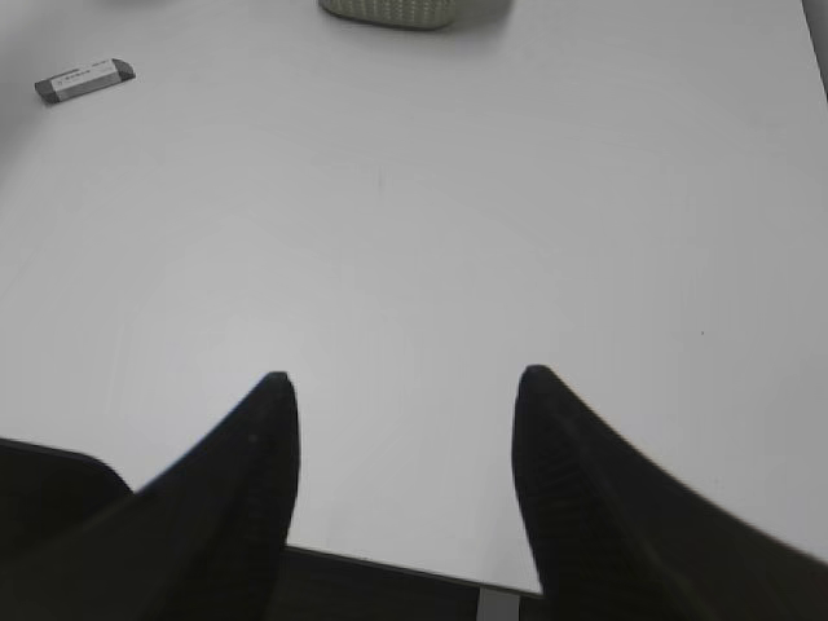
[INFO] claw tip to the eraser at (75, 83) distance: 43.0 centimetres
